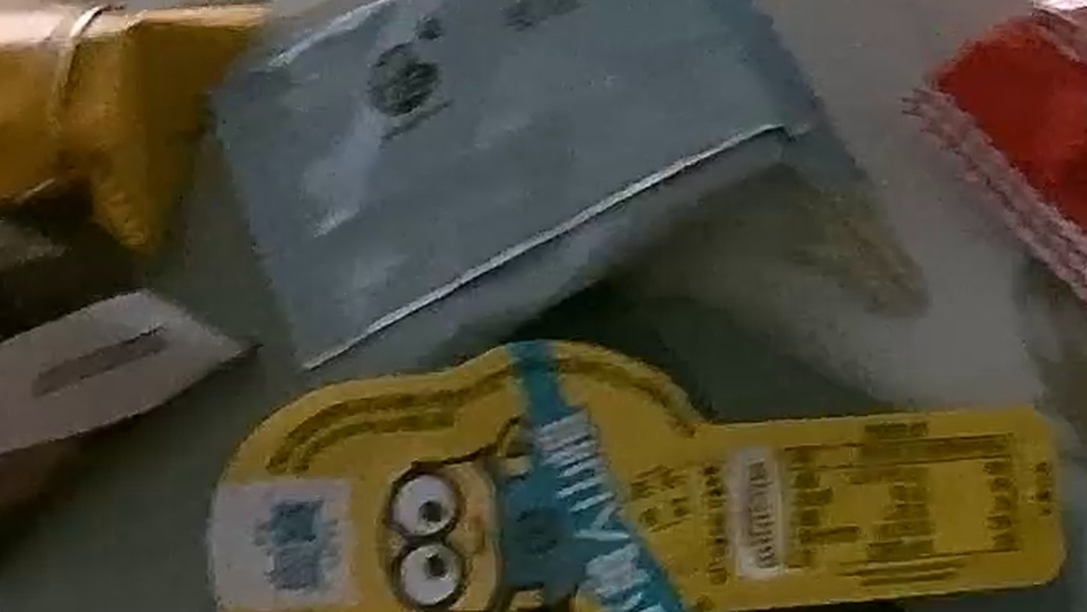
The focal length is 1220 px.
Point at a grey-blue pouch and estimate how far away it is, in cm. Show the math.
Location: (508, 128)
Opposite edges: (251, 247), (769, 19)
Apparent span = sqrt((769 - 251)**2 + (247 - 19)**2) = 566 px
Physical span ~ 8.0 cm
Depth = focal length * physical span / apparent span = 1220 * 8.0 / 566 = 17.2 cm
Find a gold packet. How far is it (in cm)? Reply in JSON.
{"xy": [55, 112], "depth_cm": 15.3}
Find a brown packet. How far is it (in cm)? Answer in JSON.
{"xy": [7, 371], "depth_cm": 14.0}
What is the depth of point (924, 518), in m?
0.159
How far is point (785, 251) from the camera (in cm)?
17.7
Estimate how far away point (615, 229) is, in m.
0.158
